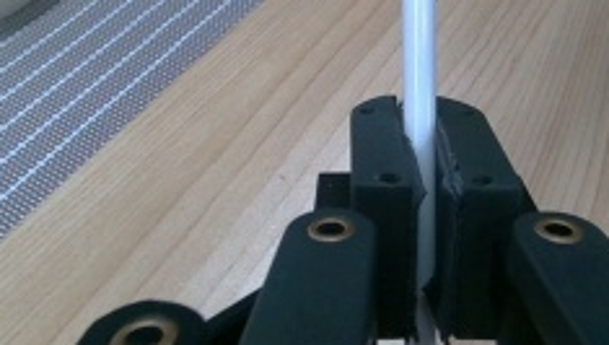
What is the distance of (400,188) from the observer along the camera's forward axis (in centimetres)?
8.0

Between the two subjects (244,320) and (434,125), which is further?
(434,125)

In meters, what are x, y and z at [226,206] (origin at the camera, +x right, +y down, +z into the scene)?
(-0.025, 0.011, 0.194)

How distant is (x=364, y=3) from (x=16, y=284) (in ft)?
0.555

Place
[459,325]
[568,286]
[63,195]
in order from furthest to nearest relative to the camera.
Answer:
[63,195], [459,325], [568,286]

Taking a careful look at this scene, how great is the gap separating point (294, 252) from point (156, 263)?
4.85 inches

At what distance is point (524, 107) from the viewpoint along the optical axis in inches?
8.06

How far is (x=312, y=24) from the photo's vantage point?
242mm

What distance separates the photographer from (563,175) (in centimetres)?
18.6

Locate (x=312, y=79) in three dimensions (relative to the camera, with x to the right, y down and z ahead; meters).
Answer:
(0.004, -0.037, 0.223)

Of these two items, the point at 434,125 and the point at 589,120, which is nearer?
the point at 434,125

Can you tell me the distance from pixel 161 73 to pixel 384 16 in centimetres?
9.6

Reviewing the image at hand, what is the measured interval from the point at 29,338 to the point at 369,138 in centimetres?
13.3

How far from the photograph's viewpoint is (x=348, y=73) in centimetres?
22.3

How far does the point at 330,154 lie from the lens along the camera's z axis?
202mm

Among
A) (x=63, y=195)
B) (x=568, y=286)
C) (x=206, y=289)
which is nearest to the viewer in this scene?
(x=568, y=286)

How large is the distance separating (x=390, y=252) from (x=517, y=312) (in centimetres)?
2.0

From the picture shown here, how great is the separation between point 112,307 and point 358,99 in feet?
0.361

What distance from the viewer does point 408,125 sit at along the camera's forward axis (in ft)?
0.312

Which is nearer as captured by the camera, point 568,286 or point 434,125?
point 568,286

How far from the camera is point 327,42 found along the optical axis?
0.234m

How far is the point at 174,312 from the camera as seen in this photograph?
0.066m

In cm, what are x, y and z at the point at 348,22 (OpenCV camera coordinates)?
(2.0, -6.5, 24.1)
